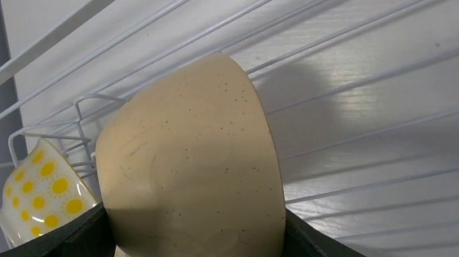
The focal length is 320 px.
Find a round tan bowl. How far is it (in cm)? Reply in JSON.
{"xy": [189, 174], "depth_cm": 11.2}
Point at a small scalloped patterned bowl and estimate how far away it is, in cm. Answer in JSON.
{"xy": [46, 194], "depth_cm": 20.9}
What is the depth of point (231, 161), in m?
0.110
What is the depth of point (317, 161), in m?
0.219
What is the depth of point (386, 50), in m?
0.186
